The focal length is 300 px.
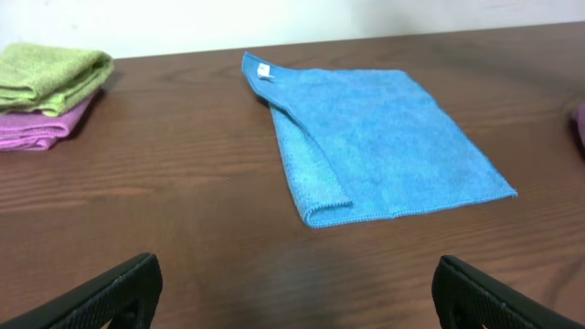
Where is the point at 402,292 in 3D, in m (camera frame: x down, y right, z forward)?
(0.102, 0.086, 0.235)

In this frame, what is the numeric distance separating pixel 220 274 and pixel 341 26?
0.570 m

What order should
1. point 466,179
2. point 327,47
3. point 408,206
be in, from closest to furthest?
point 408,206, point 466,179, point 327,47

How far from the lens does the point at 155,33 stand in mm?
544

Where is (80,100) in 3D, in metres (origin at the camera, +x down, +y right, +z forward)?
(-0.083, -0.277, 0.381)

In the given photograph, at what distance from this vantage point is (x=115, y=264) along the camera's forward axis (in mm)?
245

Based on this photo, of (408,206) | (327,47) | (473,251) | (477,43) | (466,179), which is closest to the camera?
(473,251)

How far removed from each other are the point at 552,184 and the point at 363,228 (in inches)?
9.19

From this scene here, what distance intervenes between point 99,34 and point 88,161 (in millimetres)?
316

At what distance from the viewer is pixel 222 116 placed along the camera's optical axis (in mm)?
407

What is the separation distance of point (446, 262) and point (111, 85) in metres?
0.524

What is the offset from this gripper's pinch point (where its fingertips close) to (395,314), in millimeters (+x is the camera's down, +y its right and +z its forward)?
(79, 77, 127)

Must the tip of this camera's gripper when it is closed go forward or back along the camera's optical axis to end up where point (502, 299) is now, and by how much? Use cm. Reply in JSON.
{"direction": "back", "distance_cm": 3.0}

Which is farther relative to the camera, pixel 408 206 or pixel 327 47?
pixel 327 47

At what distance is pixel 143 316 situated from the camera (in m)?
0.086

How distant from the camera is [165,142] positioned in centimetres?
36.3

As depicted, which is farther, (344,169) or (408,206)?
(344,169)

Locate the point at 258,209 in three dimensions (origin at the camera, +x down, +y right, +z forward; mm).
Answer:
(44, -36, 292)

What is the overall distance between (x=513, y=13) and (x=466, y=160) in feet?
2.019

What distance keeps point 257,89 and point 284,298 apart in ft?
0.989

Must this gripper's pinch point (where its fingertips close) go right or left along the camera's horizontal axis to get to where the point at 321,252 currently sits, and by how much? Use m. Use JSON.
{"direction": "right", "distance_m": 0.024}

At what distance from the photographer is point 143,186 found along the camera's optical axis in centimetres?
30.9

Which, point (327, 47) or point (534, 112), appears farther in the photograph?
point (327, 47)

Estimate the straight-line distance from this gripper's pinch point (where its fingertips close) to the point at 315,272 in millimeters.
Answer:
161

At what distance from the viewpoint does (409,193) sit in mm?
313

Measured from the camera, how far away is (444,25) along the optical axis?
2.265 ft

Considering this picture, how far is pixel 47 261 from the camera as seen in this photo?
0.244 meters
